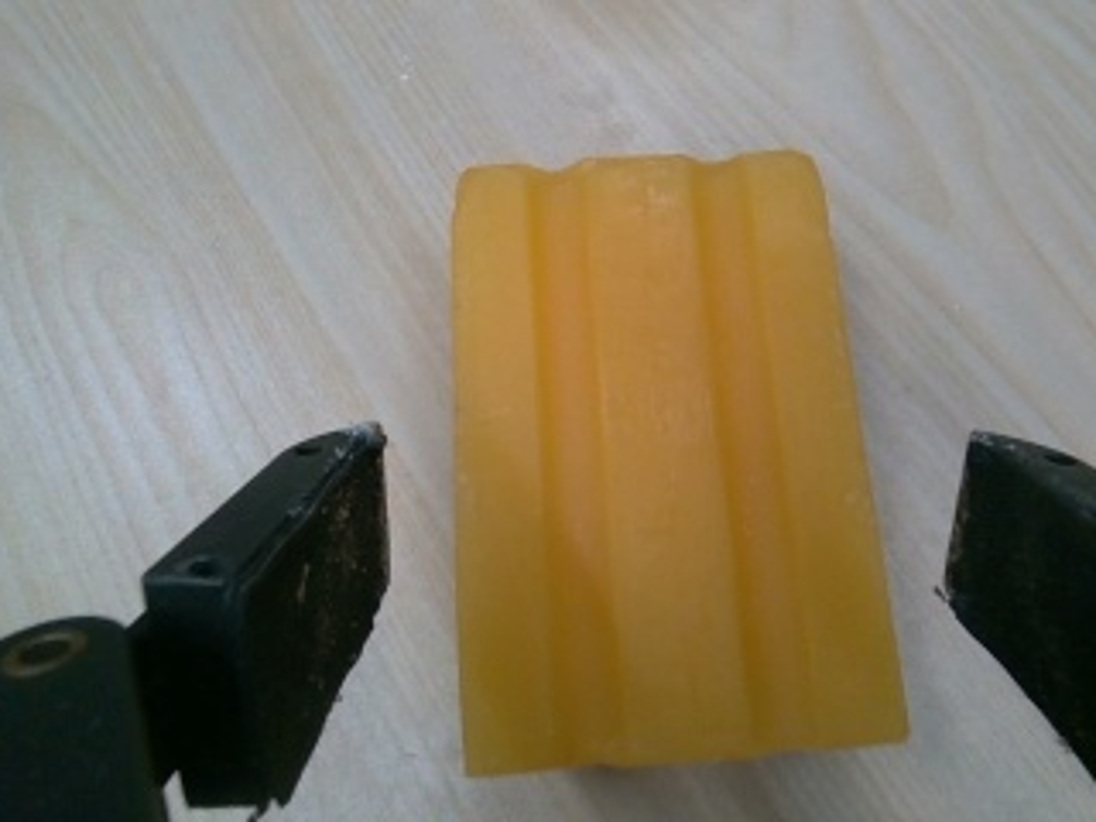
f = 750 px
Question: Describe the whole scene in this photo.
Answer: A yellow-orange block with two grooves running along its length lies on a pale surface with a wood-grain pattern. Two dark gripper fingers reach in from the left and right, one on each side of the block. Nothing else is on the visible part of the surface.

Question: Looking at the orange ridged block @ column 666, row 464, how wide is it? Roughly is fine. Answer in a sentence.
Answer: The orange ridged block @ column 666, row 464 has a width of 7 centimetres.

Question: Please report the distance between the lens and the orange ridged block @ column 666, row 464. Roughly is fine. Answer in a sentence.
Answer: The z-distance from the camera to the orange ridged block @ column 666, row 464 is 13 centimetres.

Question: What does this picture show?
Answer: It shows a grooved yellow-orange block on a light wood-grain surface between two black gripper fingers.

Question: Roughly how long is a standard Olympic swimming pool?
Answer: A standard Olympic swimming pool is 50 metres long.

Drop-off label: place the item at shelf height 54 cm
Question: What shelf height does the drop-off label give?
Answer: 54 cm

